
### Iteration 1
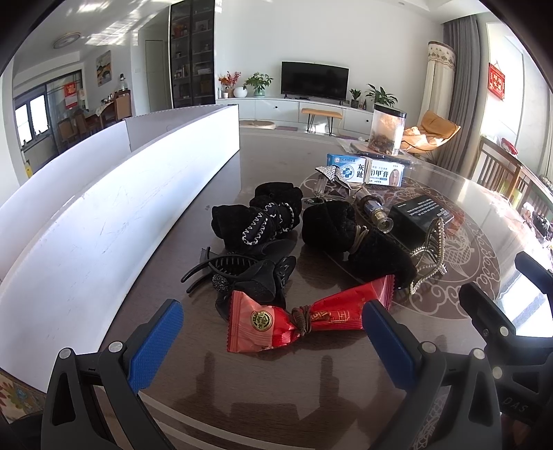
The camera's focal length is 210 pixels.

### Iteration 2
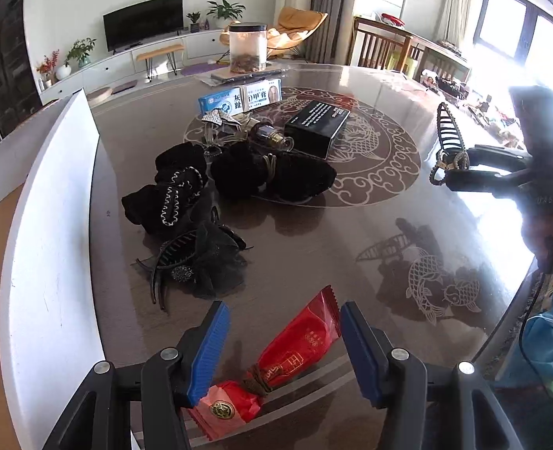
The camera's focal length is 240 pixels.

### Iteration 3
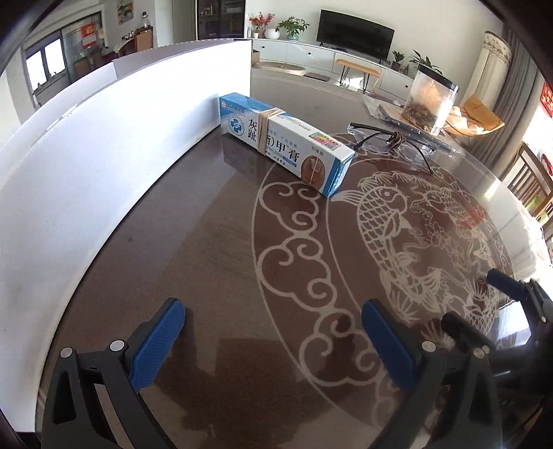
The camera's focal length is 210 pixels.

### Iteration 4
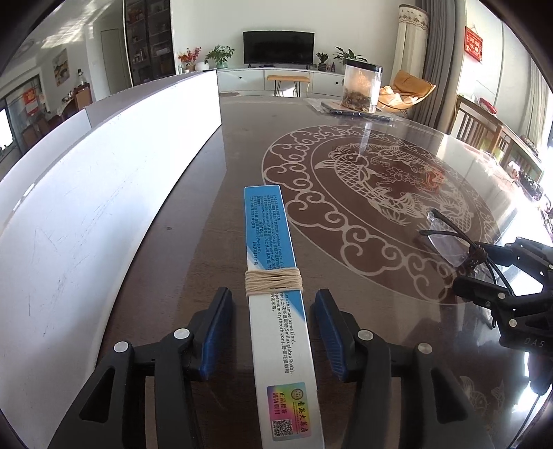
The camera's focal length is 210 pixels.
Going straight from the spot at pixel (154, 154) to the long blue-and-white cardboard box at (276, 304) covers 15.8 cm.
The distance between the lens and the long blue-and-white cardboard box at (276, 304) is 8.8 cm.
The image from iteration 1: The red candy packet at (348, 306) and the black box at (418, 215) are 15.6 cm apart.
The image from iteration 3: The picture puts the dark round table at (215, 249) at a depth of 13.6 cm.
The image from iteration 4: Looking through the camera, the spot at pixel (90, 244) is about 9.5 cm away.
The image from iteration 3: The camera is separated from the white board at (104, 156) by 10.0 cm.
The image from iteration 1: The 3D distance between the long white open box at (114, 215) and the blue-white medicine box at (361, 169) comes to 32.3 cm.
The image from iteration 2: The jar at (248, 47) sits 42.3 cm from the camera.
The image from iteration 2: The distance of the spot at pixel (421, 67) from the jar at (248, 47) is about 271.5 cm.
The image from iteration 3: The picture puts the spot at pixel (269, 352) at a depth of 10.6 cm.
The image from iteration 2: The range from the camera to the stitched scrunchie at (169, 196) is 18.0 cm.
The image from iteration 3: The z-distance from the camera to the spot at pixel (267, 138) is 17.1 cm.
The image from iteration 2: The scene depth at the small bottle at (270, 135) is 26.8 cm.
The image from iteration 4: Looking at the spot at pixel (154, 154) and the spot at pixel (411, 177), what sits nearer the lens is the spot at pixel (154, 154).
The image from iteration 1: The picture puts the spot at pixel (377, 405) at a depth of 9.9 cm.
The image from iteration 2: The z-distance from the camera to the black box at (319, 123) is 27.0 cm.
